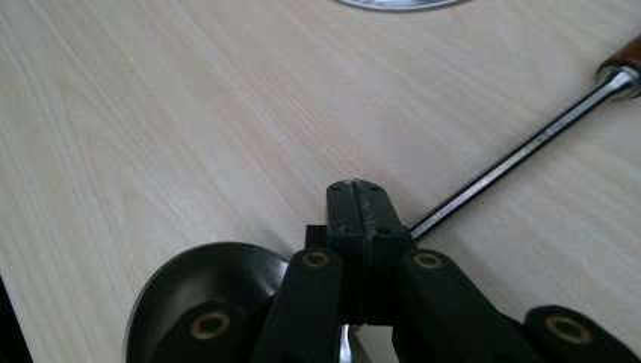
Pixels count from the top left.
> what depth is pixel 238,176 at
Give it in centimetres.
14.6 cm.
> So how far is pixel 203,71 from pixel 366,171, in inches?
3.9 in.
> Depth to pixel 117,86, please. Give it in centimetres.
17.4 cm.
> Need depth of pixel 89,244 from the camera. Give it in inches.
5.9 in.
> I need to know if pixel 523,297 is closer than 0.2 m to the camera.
Yes.
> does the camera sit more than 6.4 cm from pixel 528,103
Yes.
